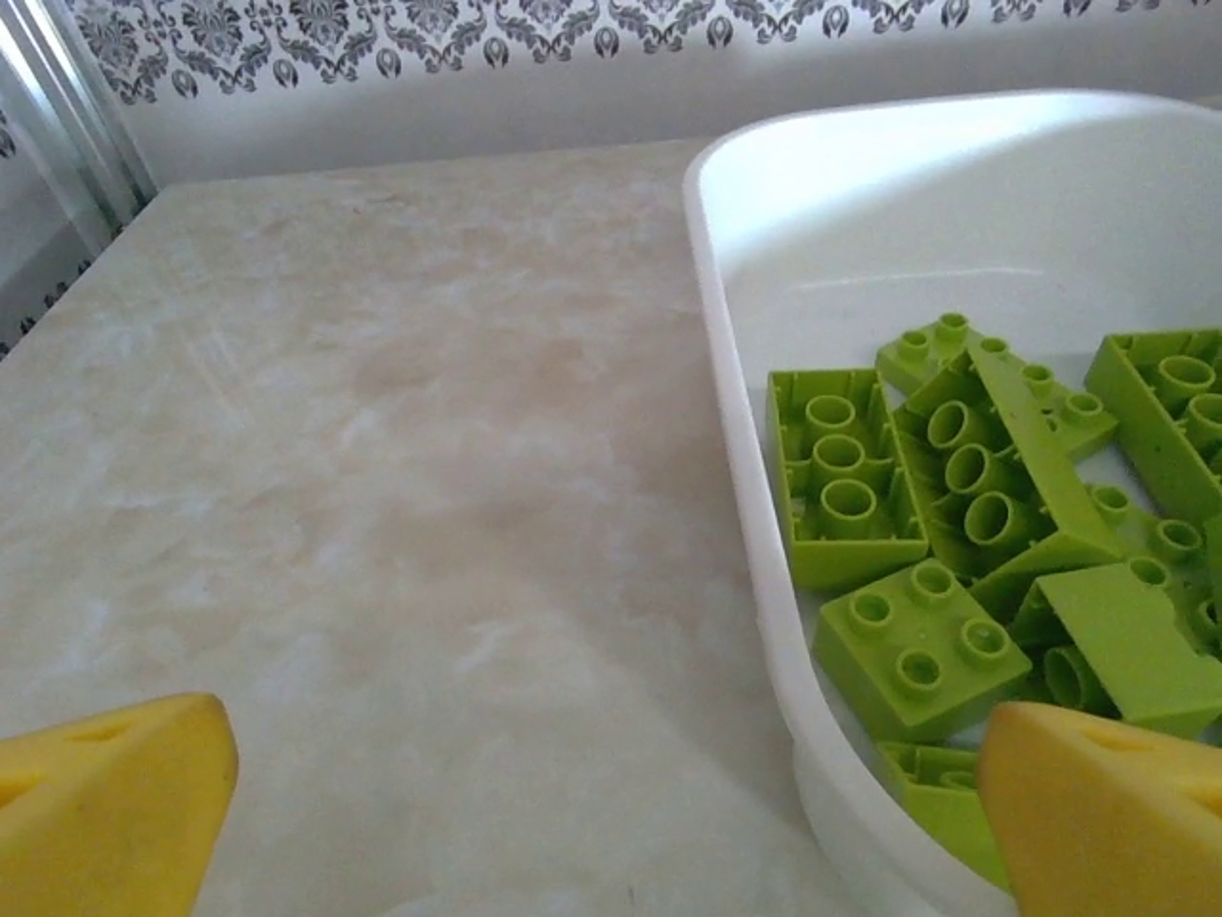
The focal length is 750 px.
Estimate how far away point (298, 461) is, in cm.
25.2
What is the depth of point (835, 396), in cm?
21.6
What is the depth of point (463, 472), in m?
0.241
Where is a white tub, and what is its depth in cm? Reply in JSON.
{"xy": [1054, 218], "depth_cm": 24.4}
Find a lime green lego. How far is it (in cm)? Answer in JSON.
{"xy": [913, 654], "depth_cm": 15.5}
